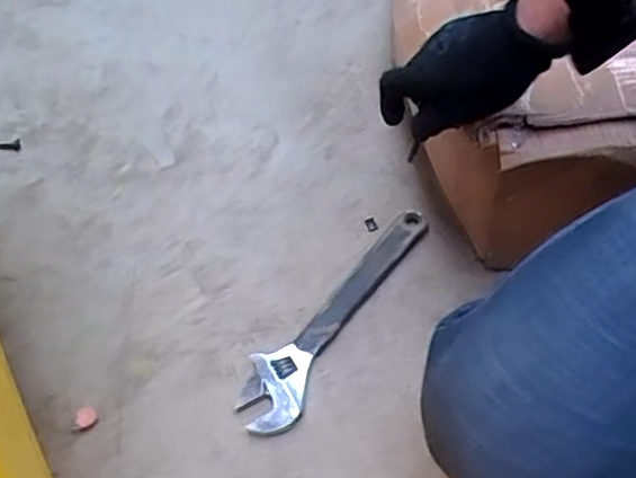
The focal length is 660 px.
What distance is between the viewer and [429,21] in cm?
70.7

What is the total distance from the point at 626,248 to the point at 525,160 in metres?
0.23

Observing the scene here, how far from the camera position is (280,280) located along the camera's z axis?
71.5cm

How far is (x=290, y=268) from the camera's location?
722 mm

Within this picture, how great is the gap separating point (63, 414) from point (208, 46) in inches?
21.66

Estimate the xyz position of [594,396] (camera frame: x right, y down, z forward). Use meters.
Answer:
(0.130, 0.074, 0.309)

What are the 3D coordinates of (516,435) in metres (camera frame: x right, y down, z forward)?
(0.095, 0.095, 0.316)

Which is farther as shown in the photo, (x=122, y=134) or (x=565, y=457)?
(x=122, y=134)

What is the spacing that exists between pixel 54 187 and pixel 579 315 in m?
0.67

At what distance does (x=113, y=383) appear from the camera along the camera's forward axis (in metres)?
0.65

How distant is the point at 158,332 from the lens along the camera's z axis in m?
0.69

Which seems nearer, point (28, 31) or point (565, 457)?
point (565, 457)

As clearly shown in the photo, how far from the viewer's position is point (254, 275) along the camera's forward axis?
0.72 metres

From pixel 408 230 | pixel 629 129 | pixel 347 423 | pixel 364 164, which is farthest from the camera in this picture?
pixel 364 164

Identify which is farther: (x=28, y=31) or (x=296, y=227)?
(x=28, y=31)

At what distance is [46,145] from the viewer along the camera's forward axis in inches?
32.92

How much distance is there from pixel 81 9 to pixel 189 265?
0.53 m

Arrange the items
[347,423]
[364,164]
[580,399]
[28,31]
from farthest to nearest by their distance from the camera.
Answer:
[28,31], [364,164], [347,423], [580,399]

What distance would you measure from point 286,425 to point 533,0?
41.7cm

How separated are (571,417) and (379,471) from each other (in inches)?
12.25

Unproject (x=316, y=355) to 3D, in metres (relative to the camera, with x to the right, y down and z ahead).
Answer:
(-0.001, 0.115, 0.647)

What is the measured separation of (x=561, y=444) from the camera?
0.31 m

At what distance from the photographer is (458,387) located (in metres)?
0.34
